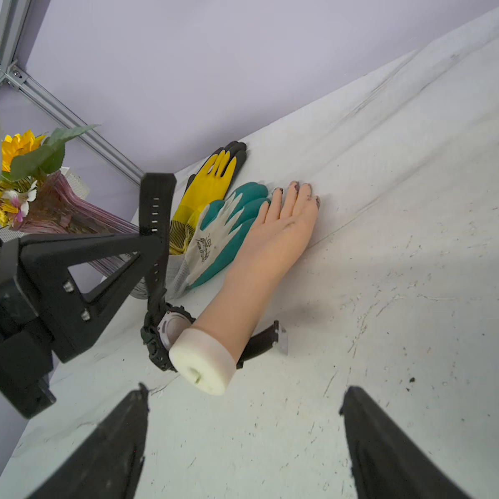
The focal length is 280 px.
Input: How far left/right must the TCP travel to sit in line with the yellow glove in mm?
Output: The left/right displacement of the yellow glove relative to the tool tip is 62 millimeters left.
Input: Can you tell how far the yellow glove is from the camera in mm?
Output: Seen from the camera, the yellow glove lies at a depth of 500 millimeters.
